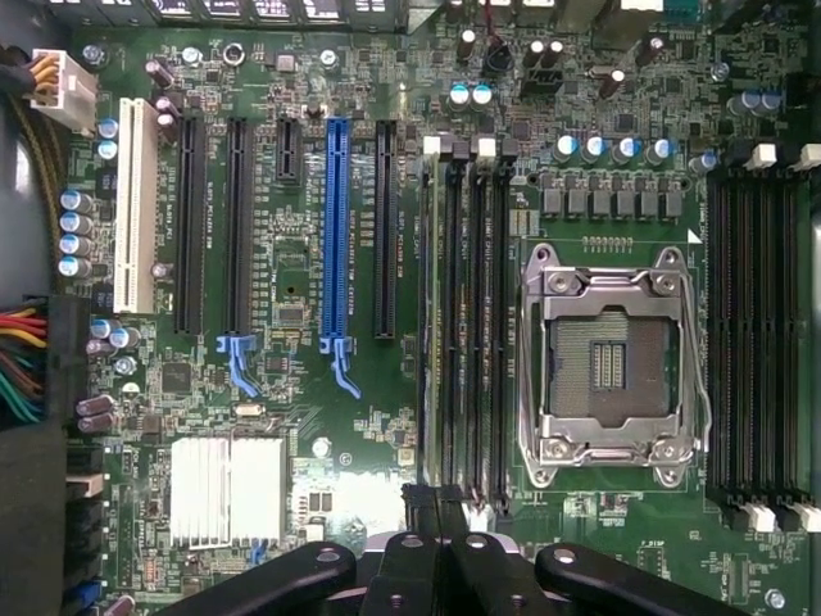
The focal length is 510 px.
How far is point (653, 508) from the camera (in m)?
0.219
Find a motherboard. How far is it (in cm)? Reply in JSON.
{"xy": [459, 250], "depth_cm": 21.9}
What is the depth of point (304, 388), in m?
0.216
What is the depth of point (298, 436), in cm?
21.6
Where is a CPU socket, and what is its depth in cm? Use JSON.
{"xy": [611, 384], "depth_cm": 21.7}
